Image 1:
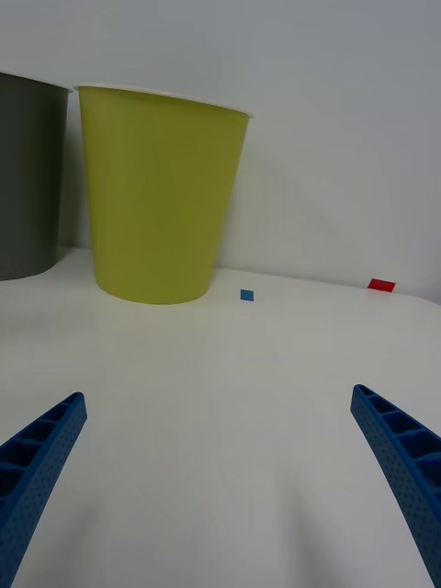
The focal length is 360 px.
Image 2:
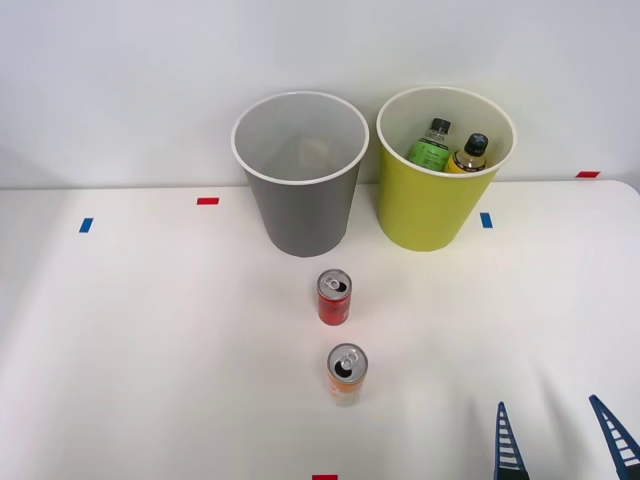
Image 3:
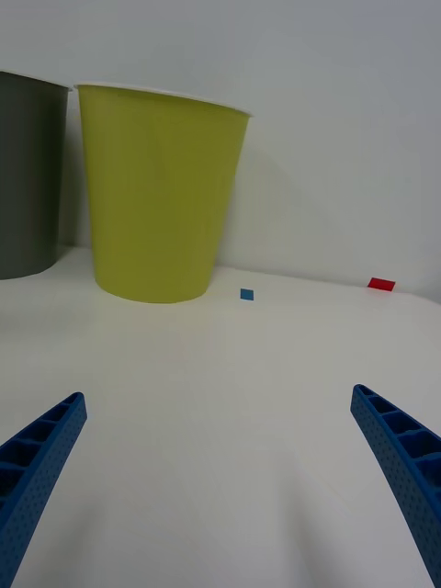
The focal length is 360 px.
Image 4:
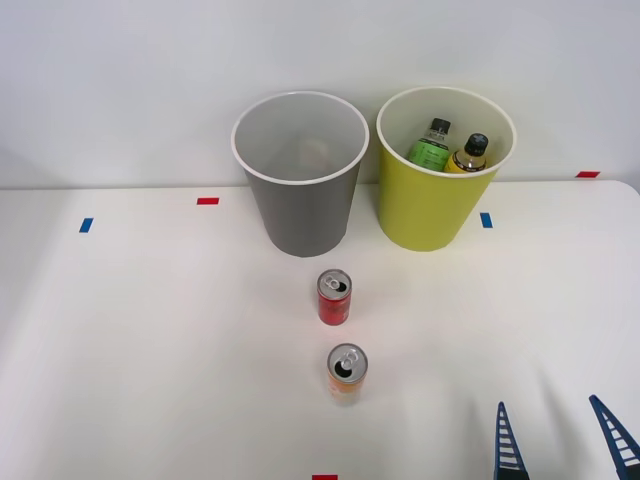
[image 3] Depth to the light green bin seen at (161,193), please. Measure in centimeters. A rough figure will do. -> 38 cm
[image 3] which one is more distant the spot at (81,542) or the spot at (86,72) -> the spot at (86,72)
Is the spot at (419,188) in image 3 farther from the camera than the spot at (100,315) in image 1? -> yes
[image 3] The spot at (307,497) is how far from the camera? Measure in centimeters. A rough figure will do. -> 22 cm
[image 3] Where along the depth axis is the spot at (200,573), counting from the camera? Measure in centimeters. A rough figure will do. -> 18 cm
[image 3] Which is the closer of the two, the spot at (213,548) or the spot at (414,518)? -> the spot at (414,518)
